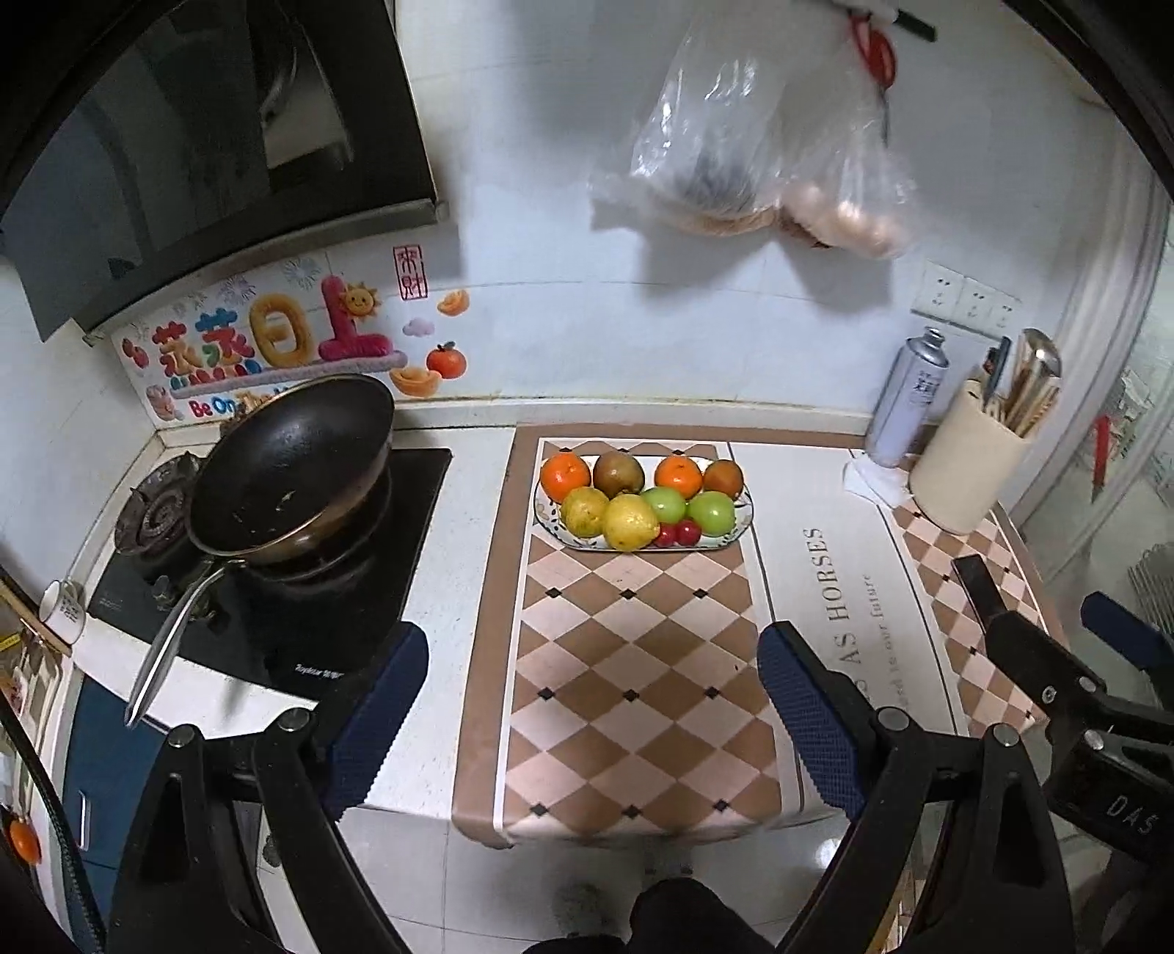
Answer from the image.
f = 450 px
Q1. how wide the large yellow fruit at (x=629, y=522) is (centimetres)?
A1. Approximately 5.9 centimetres

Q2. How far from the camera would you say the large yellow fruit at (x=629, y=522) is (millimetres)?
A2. Approximately 469 millimetres

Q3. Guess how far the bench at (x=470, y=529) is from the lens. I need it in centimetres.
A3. Approximately 56.2 centimetres

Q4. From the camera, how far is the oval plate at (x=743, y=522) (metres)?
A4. Approximately 0.541 metres

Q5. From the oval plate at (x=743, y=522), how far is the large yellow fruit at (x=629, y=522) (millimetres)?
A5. Approximately 167 millimetres

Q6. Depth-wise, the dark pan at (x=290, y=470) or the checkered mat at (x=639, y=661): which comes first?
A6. The checkered mat

